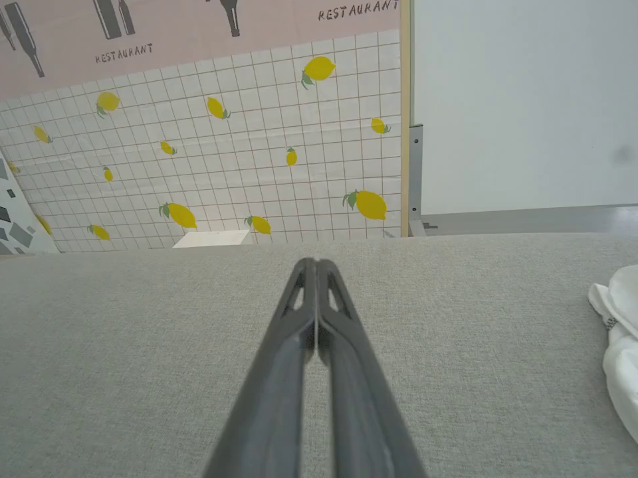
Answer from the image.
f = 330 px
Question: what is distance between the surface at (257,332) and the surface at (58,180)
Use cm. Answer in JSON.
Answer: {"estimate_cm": 113.9}

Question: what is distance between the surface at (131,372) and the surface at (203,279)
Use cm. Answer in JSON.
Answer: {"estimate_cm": 13.9}

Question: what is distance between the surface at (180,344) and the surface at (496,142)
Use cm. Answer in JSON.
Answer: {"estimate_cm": 100.8}

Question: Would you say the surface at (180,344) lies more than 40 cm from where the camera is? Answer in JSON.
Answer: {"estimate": false}

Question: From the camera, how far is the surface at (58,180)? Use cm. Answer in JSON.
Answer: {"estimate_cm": 103.3}

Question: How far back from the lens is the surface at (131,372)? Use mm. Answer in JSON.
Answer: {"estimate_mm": 261}

